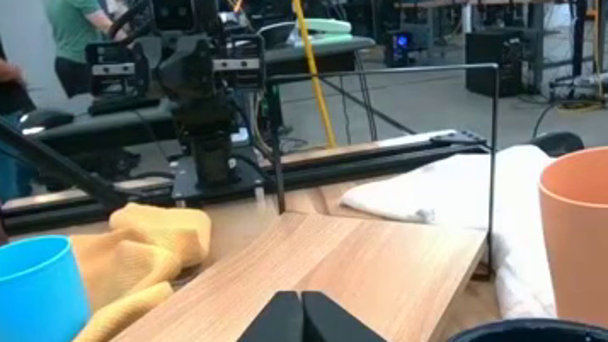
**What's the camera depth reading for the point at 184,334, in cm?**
I'd estimate 35.2 cm.

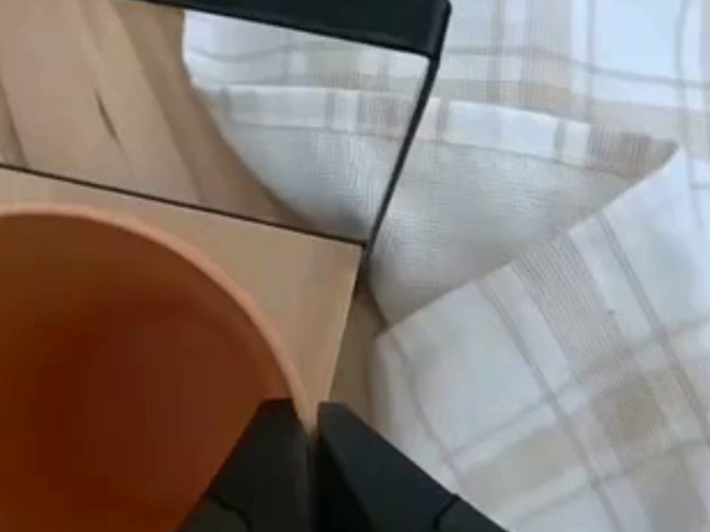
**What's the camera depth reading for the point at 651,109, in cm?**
I'd estimate 27.2 cm.

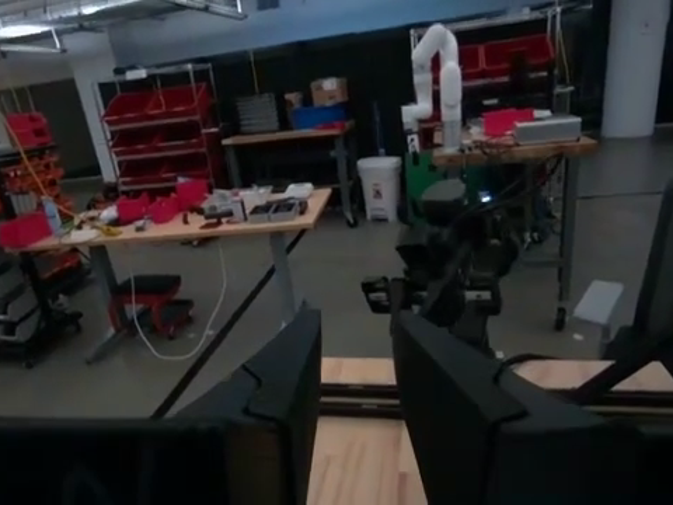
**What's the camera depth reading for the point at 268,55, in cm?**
I'd estimate 494.7 cm.

